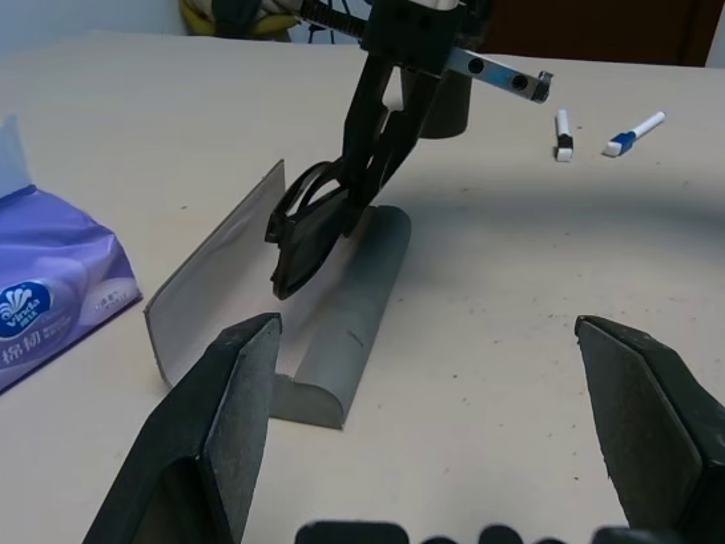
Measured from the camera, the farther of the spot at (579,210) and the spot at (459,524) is the spot at (579,210).
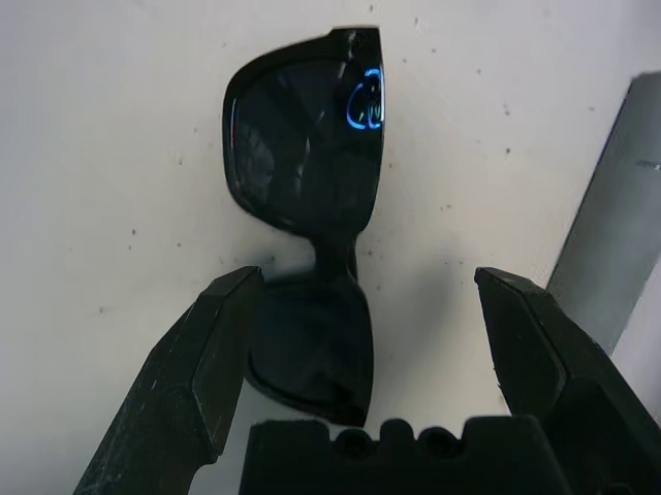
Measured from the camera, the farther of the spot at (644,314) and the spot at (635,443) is the spot at (644,314).
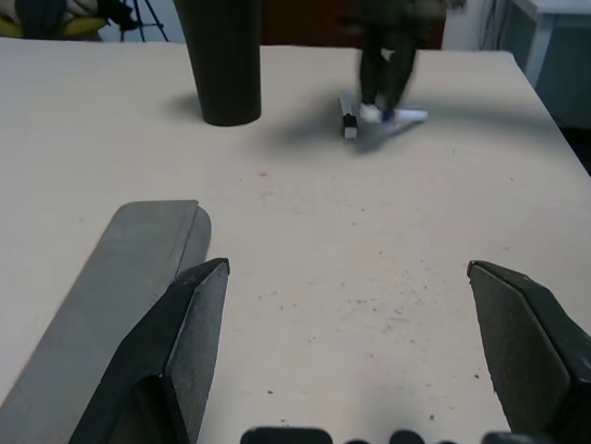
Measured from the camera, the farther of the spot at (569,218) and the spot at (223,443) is the spot at (569,218).
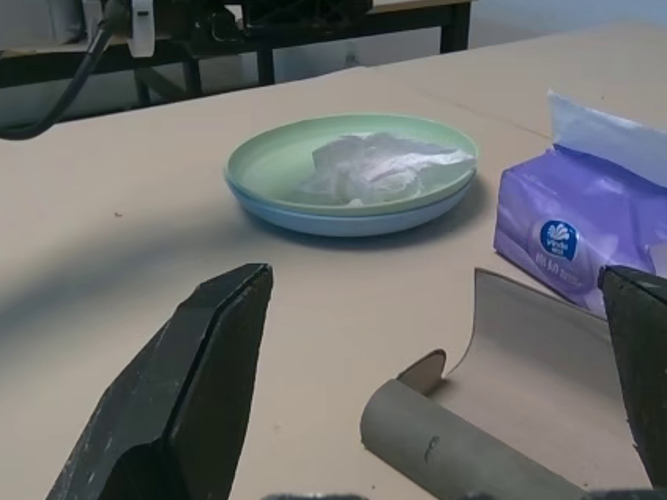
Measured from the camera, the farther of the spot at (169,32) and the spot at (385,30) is the spot at (385,30).
